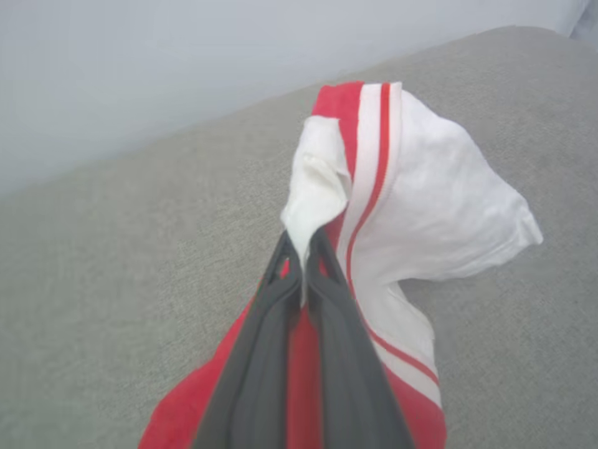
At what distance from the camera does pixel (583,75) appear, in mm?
370 millimetres.

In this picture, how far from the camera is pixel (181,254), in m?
0.248 metres.

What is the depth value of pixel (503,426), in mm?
173 millimetres.

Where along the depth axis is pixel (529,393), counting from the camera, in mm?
180 millimetres.

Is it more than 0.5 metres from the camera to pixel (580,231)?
No.

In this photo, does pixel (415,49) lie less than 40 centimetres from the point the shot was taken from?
No.

